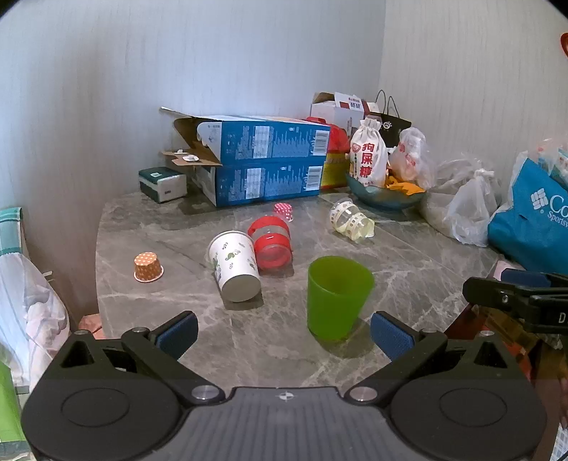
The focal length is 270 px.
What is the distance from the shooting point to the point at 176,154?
0.636 metres

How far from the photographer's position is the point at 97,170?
1.967 feet

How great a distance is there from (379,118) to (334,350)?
94.8cm

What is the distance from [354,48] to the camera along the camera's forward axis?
35.67 inches

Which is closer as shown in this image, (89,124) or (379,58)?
(89,124)

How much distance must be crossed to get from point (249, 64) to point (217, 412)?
891 mm

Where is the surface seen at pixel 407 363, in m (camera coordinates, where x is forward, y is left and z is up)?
(0.069, -0.038, -0.040)

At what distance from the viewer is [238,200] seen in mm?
630

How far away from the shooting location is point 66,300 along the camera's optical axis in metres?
0.650

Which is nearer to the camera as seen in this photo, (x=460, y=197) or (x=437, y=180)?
(x=460, y=197)

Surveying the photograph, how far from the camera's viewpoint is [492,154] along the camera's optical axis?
2.391 ft

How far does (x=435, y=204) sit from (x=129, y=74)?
0.899m

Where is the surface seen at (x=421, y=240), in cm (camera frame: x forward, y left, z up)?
(56.4, -32.0, -1.7)

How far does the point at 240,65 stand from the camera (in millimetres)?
713

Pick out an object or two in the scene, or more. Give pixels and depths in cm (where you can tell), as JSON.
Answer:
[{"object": "green plastic cup", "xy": [336, 297], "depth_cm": 25.3}, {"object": "red-banded glass cup", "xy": [271, 240]}, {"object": "grey marble desk", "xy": [409, 281], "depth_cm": 41.5}, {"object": "white paper cup", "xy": [233, 265], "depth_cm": 32.4}]

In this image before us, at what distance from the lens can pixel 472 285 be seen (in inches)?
5.84

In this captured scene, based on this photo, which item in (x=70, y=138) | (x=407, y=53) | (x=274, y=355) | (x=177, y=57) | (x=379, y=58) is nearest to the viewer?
(x=274, y=355)

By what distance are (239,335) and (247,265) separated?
0.289 feet
